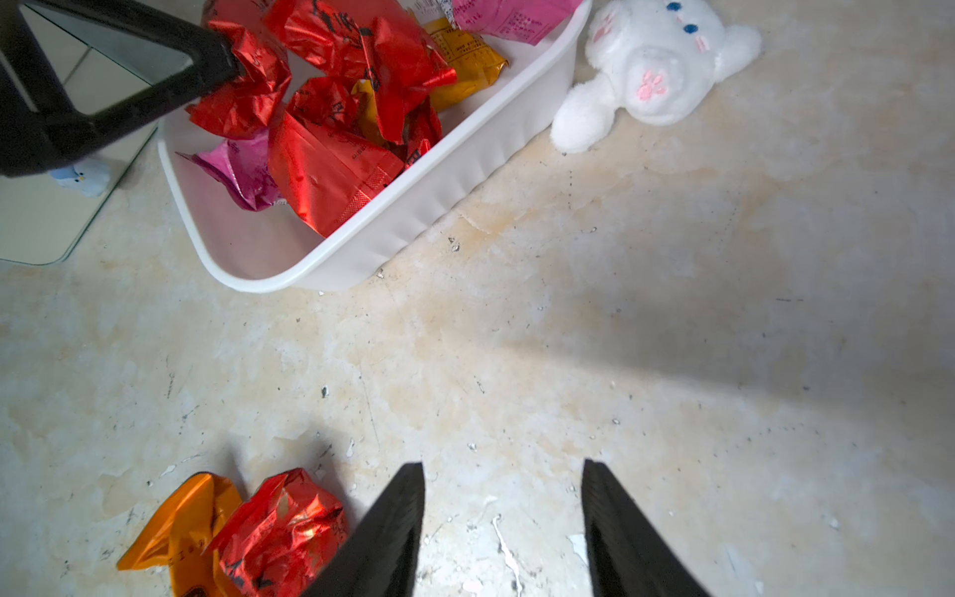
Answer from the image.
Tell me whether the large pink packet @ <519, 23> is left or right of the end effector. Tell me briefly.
Right, that's it.

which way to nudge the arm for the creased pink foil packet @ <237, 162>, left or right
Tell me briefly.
Left, I think.

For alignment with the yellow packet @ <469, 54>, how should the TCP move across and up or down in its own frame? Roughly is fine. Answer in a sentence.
It's 0.01 m left and 0.12 m up in the gripper's frame.

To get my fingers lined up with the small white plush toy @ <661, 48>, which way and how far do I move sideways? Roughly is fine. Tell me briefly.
Roughly 0.09 m right.

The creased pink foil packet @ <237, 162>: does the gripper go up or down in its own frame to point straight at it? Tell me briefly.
Move up.

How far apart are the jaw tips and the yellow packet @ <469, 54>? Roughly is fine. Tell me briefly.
Distance is 0.22 m.

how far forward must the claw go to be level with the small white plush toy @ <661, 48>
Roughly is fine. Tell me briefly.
Looks like 0.14 m.

